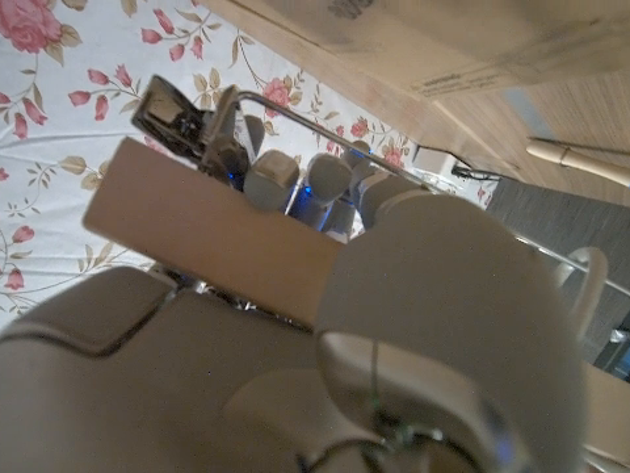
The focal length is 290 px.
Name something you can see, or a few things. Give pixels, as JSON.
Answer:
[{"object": "wooden hanger", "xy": [205, 242]}]

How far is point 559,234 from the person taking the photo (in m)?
1.60

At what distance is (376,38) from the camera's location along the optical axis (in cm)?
12.8

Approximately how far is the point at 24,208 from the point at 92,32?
0.646 feet

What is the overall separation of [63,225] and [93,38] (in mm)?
200

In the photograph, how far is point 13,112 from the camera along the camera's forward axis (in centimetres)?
27.1

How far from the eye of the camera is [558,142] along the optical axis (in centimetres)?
38.6

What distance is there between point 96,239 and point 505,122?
0.53m

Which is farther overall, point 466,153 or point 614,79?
point 466,153

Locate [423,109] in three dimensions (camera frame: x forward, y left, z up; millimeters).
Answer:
(441, -149, 165)

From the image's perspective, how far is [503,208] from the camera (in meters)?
1.80

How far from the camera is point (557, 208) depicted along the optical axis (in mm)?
1638

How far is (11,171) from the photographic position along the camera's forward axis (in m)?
0.28

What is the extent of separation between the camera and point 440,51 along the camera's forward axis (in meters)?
0.12

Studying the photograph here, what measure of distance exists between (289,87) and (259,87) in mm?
50

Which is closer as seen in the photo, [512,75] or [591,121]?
[512,75]

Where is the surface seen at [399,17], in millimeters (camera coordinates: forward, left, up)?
(109, -29, 70)

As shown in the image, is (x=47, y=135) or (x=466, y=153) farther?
(x=466, y=153)
